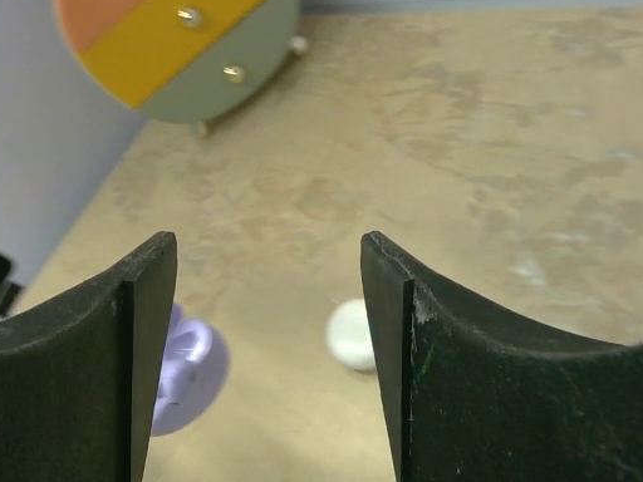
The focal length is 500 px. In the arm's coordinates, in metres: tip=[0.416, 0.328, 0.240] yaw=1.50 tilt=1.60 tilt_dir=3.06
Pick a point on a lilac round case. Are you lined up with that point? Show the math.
Lilac round case: at (195, 353)
Where the gripper would land if lowered vertically: (461, 422)
Offset right in the image ≈ -0.056 m
Offset up in the image ≈ -0.010 m (as if seen from straight overhead; perspective puts the point's pixel above the landing spot)
Image right, in the arm's axes = (cos(yaw), sin(yaw)) = (cos(1.50), sin(1.50)) = (0.071, 0.997)
Image up, in the arm's axes = (-sin(yaw), cos(yaw)) = (-0.997, 0.071)
Move = offset right × image right + offset up × image up = -0.056 × (0.071, 0.997) + (-0.010) × (-0.997, 0.071) = (0.006, -0.057) m
Goal = tip + move = (0.416, 0.328) + (0.006, -0.057) = (0.422, 0.271) m
Distance to move = √(0.006² + (-0.057)²) = 0.057 m
Lined up (within 0.02 m)? 0.057 ≥ 0.02, so no
